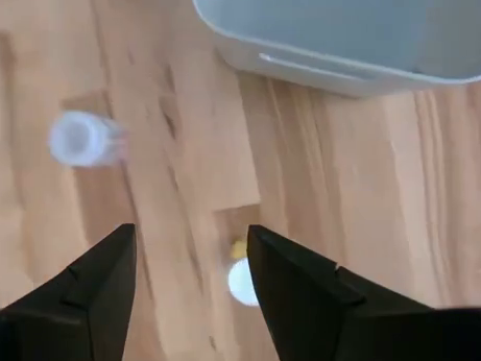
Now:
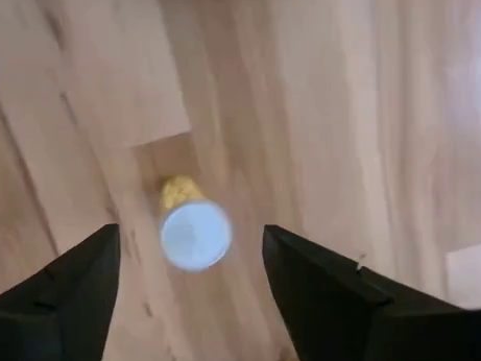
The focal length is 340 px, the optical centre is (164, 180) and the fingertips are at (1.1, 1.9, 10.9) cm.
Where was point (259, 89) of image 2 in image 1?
[317, 175]
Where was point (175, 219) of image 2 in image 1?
[239, 268]
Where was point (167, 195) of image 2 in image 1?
[236, 249]
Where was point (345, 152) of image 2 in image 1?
[393, 231]
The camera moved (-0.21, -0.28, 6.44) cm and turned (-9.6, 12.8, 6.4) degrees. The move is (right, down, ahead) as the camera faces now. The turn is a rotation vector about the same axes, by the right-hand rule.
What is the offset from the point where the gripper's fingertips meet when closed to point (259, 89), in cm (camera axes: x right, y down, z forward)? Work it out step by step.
Match in image 1: (317, 175)
Lens distortion: small
With the camera's turn undone = (317, 175) rotated by (9.6, -12.8, -6.4) degrees = (230, 107)
Parallax in x = 230 - 259 = -29 px
Pixels from centre = 230 - 164 = 66 px
Depth = (focal length * move right - pixels from centre * move ahead) / parallax = (340 * (-0.21) - 66 * 6.44) / (-29) = (-71.4 - 425.04) / (-29) = -496.44 / (-29) = 17.1 cm
Right of the camera = (x - centre x) * depth / focal length = (259 - 164) * 17.1 / 340 = 4.8 cm
Down from the camera = (y - centre y) * depth / focal length = (89 - 180) * 17.1 / 340 = -4.6 cm
Offset = (right, down, depth) - fingertips = (4.8, -4.6, 17.1) - (1.1, 1.9, 10.9) = (3.7, -6.5, 6.2) cm
Between the fingers? no
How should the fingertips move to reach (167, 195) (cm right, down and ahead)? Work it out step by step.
Match in image 1: (236, 249)
Lens distortion: small
With the camera's turn undone = (236, 249) rotated by (9.6, -12.8, -6.4) degrees = (162, 186)
Parallax in y = 186 - 195 = -9 px, too small to triangulate
Depth by eye: about 17.4 cm
Right of the camera = (x - centre x) * depth / focal length = (167 - 164) * 17.4 / 340 = 0.2 cm
Down from the camera = (y - centre y) * depth / focal length = (195 - 180) * 17.4 / 340 = 0.8 cm
Offset = (right, down, depth) - fingertips = (0.2, 0.8, 17.4) - (1.1, 1.9, 10.9) = (-0.9, -1.1, 6.5) cm
Between the fingers? no
